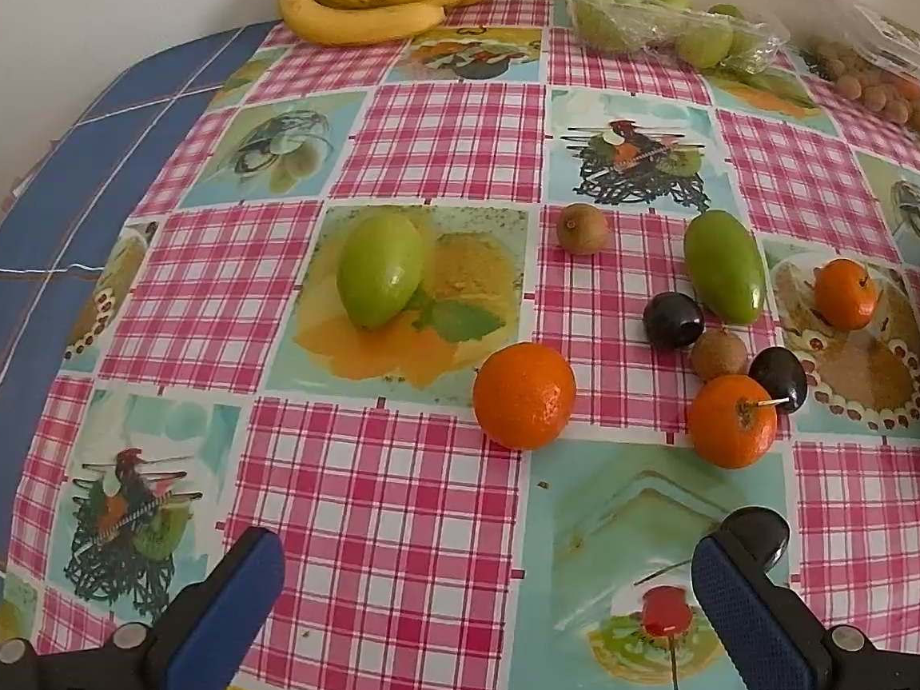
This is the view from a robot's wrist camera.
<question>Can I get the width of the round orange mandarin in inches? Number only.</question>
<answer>1.4</answer>
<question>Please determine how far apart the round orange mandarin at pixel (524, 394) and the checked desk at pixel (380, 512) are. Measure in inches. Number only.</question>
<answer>2.9</answer>
